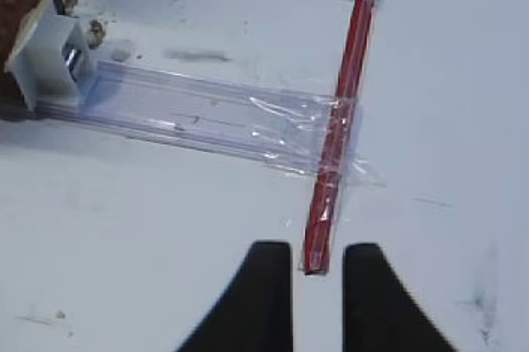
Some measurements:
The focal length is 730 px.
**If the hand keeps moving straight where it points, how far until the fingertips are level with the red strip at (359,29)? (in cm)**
26.2 centimetres

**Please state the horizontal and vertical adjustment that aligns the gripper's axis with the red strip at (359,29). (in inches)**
0.9 inches right, 1.3 inches down

